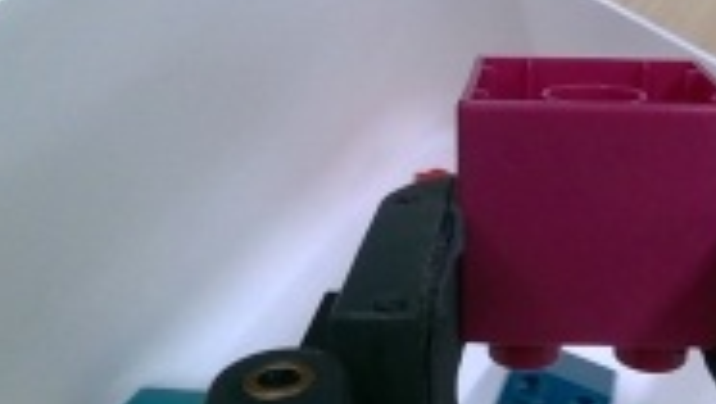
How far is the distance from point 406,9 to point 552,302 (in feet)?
0.62

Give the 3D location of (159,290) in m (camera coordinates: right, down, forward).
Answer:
(-0.055, 0.025, 0.254)

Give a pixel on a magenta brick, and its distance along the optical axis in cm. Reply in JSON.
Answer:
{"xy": [598, 209], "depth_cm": 8.1}

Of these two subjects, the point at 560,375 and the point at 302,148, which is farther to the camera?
the point at 302,148

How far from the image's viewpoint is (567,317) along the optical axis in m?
0.09

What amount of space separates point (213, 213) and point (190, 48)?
0.06 meters

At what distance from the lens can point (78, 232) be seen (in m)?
0.21

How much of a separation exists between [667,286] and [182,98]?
15.8 centimetres

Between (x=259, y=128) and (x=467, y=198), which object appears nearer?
(x=467, y=198)

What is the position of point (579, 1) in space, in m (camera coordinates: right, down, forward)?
(0.067, -0.061, 0.246)

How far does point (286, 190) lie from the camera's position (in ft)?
0.91

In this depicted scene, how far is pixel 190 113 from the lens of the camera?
0.732 ft

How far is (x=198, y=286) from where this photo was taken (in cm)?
26.8

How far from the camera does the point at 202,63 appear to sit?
215 millimetres

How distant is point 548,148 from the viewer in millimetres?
80

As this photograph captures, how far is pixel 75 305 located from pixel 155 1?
8.2 centimetres

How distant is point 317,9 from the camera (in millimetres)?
237

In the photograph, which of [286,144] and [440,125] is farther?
[440,125]
